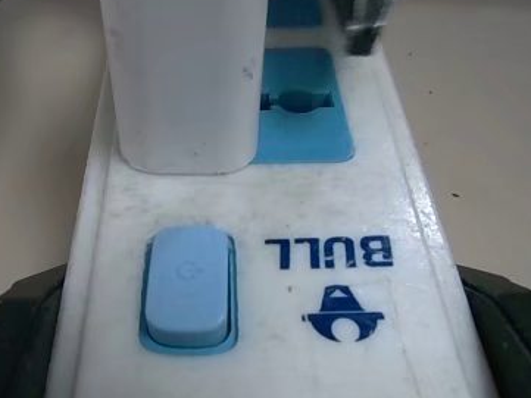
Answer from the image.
Do you know how wide the blue switch seen at 186,309 is? Answer in cm. Answer in a sentence.
The real width of the blue switch seen at 186,309 is roughly 1.1 cm.
